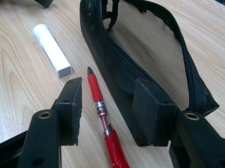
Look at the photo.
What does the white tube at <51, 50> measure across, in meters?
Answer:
0.021
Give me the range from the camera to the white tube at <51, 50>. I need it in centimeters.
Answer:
20.4
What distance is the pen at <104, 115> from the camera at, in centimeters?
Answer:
17.1
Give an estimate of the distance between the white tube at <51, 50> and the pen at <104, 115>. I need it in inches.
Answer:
4.3
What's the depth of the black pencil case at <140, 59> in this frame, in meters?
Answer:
0.236
